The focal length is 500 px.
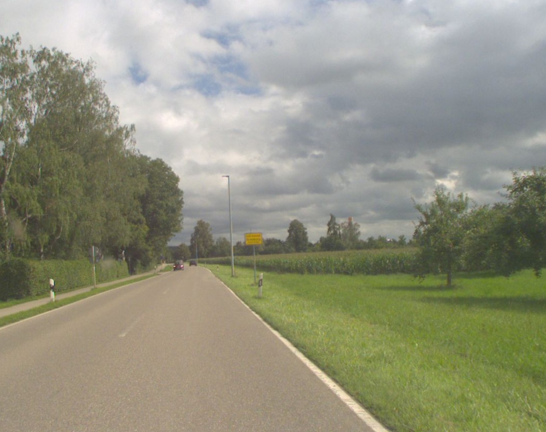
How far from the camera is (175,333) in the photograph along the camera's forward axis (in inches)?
380

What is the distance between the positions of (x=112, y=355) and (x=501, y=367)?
569 cm

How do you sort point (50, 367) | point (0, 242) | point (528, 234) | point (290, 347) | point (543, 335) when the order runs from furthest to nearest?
point (0, 242), point (528, 234), point (543, 335), point (290, 347), point (50, 367)

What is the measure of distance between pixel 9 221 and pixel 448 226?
2633cm

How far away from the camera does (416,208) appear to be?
2861cm

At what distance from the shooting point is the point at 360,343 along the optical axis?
8998mm

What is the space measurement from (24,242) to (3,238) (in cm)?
667

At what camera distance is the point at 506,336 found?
9.74 meters

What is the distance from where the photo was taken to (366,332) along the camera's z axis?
10894 mm

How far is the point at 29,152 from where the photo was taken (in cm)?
3459

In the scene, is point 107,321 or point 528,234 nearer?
point 107,321

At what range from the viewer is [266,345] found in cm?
867

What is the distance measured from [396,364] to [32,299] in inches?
1062

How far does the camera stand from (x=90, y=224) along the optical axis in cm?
3939

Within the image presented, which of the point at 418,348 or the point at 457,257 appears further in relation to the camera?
the point at 457,257

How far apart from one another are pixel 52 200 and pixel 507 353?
3450 cm

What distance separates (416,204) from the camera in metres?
28.3

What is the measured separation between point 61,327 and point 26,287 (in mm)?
21072

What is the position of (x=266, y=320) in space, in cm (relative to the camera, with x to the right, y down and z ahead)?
(-23, 249, 1202)

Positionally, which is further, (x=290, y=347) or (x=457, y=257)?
(x=457, y=257)

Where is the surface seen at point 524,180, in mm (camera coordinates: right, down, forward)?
(9283, -1219, 21153)

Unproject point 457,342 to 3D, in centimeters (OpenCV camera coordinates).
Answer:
(305, 215, 903)

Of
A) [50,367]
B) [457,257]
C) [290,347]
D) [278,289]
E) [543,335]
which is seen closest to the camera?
[50,367]
